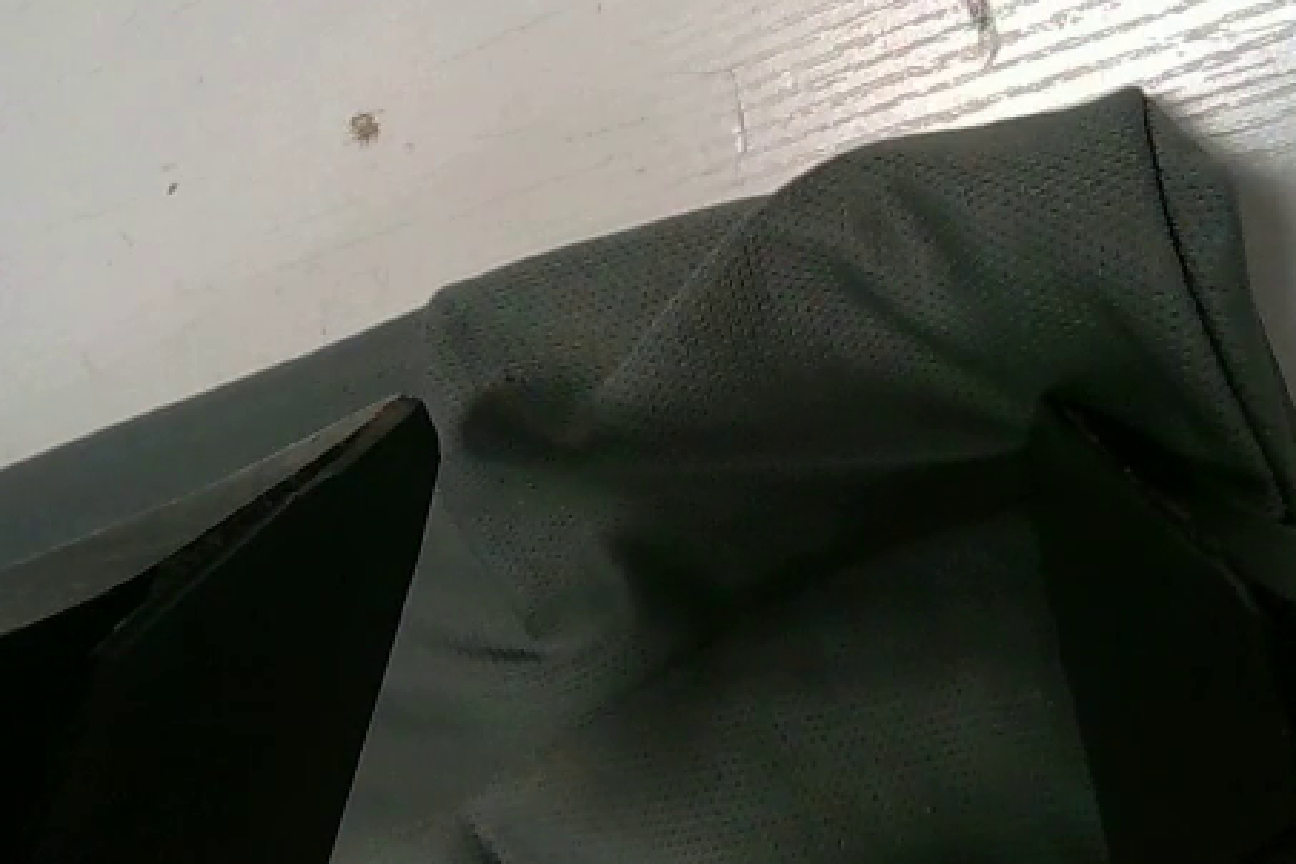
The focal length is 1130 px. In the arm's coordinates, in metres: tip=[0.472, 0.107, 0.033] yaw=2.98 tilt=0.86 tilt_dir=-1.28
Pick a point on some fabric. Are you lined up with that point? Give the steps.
Fabric: pixel (725, 710)
Where the gripper would land, going straight down: (762, 421)
Offset right in the picture ≈ -0.011 m
Offset up in the picture ≈ -0.048 m
Picture right, in the arm's axes = (cos(yaw), sin(yaw)) = (cos(2.98), sin(2.98)) = (-0.987, 0.161)
Picture up, in the arm's axes = (-sin(yaw), cos(yaw)) = (-0.161, -0.987)
Move = offset right × picture right + offset up × picture up = -0.011 × (-0.987, 0.161) + (-0.048) × (-0.161, -0.987) = (0.019, 0.046) m
New position = tip + move = (0.472, 0.107) + (0.019, 0.046) = (0.491, 0.153) m
Length of the move = √(0.019² + 0.046²) = 0.050 m
Lined up (within 0.02 m)? 0.050 ≥ 0.02, so no
